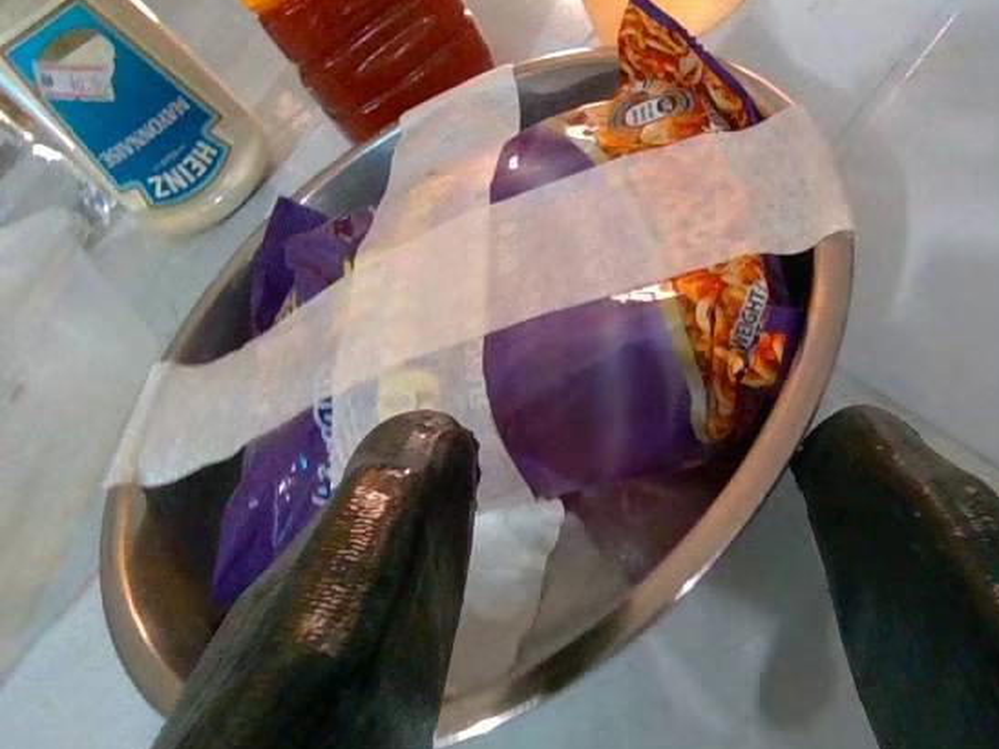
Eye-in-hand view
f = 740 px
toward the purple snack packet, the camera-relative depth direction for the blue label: closer
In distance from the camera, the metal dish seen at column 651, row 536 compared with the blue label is closer.
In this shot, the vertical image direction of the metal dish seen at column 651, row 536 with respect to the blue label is down.
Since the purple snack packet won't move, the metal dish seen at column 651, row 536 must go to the left in the image to meet it.
